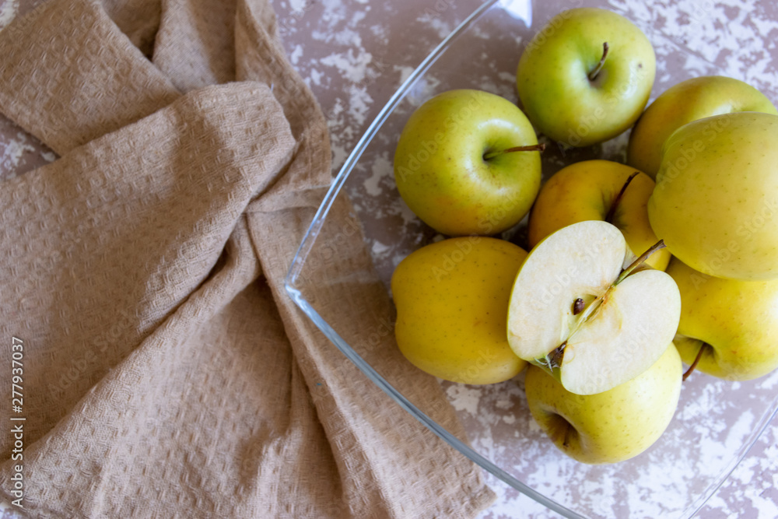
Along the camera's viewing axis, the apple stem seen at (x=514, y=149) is 14 inches out.
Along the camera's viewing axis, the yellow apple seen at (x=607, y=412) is 13 inches out.
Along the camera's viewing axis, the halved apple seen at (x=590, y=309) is 13 inches out.
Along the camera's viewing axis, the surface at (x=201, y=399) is 15 inches out.
